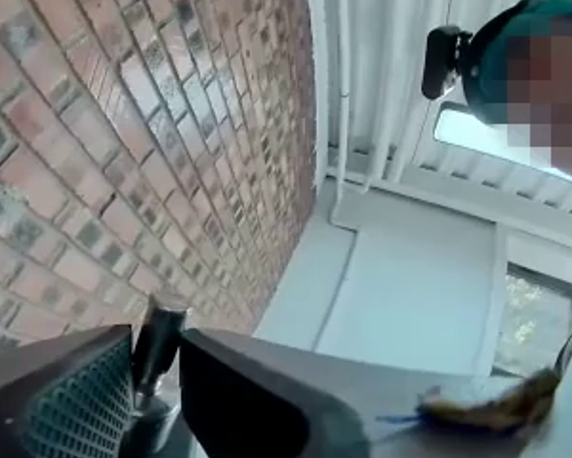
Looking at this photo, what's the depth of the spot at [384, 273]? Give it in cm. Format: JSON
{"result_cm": 199.0}
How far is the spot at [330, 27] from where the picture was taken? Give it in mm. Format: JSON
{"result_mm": 1412}
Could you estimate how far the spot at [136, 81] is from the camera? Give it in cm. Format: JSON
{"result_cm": 39.8}
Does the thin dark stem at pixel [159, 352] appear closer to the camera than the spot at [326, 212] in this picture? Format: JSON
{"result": true}
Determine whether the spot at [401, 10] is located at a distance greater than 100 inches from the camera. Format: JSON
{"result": false}
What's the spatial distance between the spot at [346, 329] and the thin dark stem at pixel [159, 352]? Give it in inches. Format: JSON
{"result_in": 74.1}
